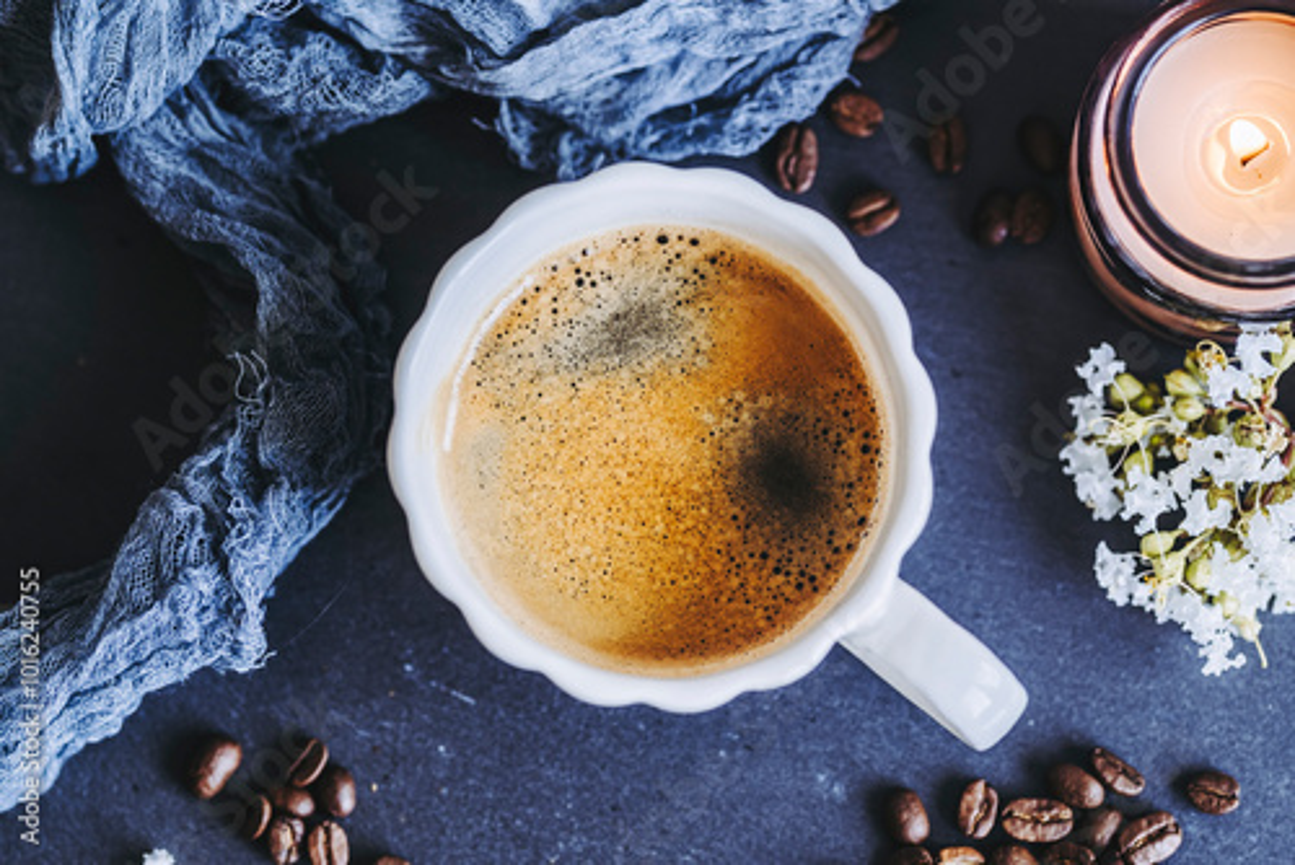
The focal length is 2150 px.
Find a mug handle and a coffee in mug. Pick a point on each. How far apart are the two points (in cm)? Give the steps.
Mug handle: at (941, 669), depth: about 36.9 cm
Coffee in mug: at (664, 449), depth: about 38.9 cm
Gap across the image: about 6.0 cm
Depth gap = 38.9 - 36.9 = 2.0 cm
Total distance = sqrt(gap across the image^2 + depth gap^2) = sqrt(6.0^2 + 2.0^2) = 6.3 cm
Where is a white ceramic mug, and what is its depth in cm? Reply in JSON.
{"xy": [892, 366], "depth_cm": 37.5}
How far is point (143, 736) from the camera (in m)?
0.42
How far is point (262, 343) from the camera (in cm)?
39.0
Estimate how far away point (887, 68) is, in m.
0.41
